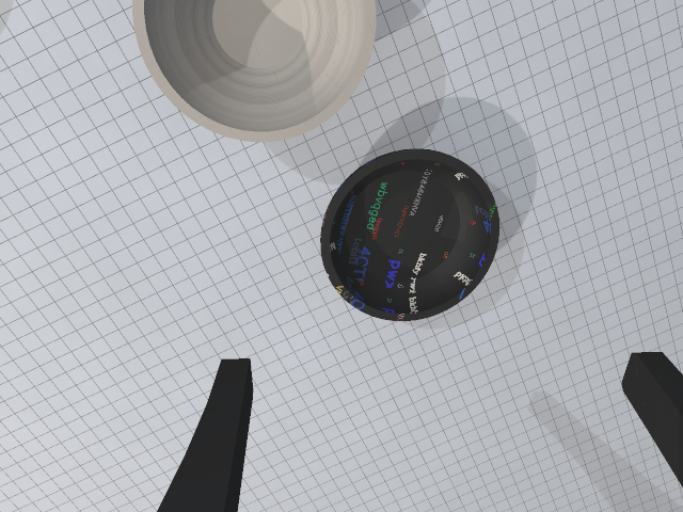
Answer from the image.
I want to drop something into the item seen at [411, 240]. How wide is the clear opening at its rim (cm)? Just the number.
8
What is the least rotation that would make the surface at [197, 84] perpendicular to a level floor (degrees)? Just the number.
32
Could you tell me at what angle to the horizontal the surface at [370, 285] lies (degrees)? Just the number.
48
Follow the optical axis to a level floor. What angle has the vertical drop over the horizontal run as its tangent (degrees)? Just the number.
67
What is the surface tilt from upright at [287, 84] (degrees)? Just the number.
38
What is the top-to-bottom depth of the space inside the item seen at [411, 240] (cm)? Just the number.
2
